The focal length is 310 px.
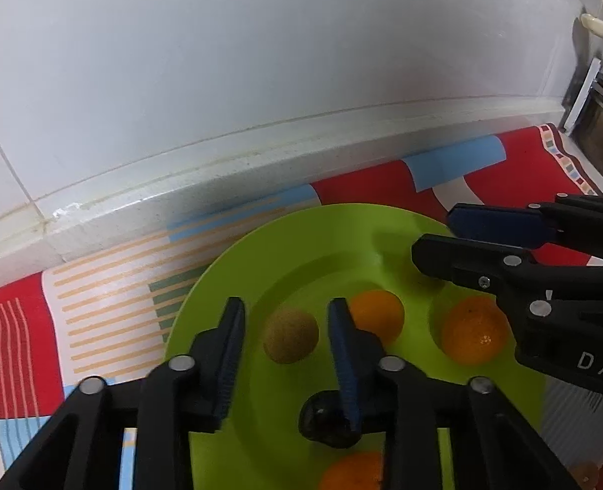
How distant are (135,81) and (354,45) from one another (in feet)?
0.432

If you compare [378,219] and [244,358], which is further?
[378,219]

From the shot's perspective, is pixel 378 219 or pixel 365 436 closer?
pixel 365 436

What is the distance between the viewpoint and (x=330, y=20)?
0.464ft

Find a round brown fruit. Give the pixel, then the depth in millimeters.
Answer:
(290, 335), 141 millimeters

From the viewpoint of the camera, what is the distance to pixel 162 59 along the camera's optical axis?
121 mm

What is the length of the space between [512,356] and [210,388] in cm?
17.2

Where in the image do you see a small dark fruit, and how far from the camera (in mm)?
[325, 419], 115 mm

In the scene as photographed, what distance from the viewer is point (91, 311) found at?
156 mm

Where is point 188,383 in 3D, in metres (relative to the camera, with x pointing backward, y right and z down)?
(-0.073, -0.030, 0.038)

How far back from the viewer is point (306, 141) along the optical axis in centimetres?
20.1

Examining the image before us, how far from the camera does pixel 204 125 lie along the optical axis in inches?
6.46

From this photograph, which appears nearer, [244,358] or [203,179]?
[244,358]

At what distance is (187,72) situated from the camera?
0.133 m

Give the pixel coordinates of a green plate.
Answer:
(240, 289)

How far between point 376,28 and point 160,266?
0.204 m

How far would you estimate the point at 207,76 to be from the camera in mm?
140

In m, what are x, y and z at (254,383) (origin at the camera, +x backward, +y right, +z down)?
(-0.143, -0.023, 0.070)

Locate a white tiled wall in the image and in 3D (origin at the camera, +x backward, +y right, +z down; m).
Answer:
[240,64], at (-0.144, -0.032, -0.098)

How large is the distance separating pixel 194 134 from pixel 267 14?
0.082 meters

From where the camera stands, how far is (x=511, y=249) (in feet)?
0.307
